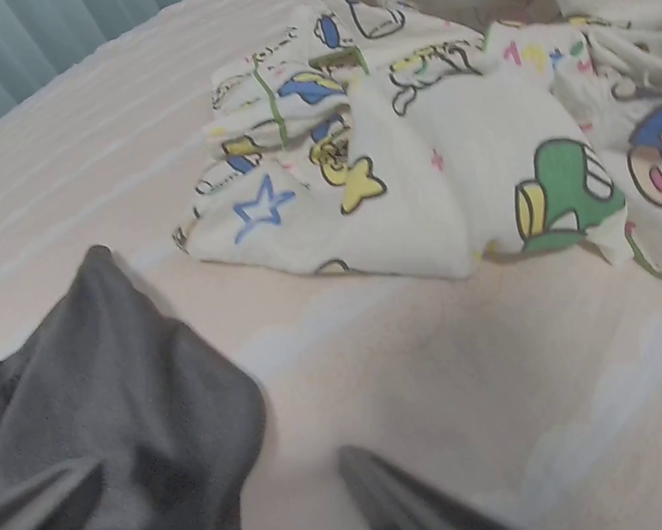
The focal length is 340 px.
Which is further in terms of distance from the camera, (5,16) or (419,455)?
(5,16)

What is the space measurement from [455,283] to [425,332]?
0.83 inches

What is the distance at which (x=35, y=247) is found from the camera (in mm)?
171

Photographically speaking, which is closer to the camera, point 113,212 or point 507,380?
point 507,380

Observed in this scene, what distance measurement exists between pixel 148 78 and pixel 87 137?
0.11m

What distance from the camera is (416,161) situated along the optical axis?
11.7 cm

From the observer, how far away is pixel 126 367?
12.4 centimetres

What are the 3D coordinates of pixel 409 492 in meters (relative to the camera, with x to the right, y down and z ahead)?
(0.028, 0.067, 0.095)

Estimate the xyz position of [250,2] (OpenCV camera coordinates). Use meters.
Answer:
(-0.093, -0.406, 0.449)

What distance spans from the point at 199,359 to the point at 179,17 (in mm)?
698

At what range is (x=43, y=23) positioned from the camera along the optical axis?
2.294ft

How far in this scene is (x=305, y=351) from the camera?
0.11m

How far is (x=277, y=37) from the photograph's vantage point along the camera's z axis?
0.30 meters

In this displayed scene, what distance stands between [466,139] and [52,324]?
0.651 ft

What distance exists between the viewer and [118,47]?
0.54 metres

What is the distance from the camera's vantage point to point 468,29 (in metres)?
0.15

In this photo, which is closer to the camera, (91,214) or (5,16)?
(91,214)

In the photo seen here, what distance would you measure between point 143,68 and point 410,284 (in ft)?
1.43

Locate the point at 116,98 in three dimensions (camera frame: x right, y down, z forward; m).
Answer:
(-0.230, -0.199, 0.316)

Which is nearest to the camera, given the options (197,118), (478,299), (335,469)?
(335,469)

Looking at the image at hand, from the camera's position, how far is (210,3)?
540 mm

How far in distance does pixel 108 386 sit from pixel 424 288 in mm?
133

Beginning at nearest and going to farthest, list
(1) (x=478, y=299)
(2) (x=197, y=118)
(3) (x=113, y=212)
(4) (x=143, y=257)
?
(1) (x=478, y=299), (4) (x=143, y=257), (3) (x=113, y=212), (2) (x=197, y=118)
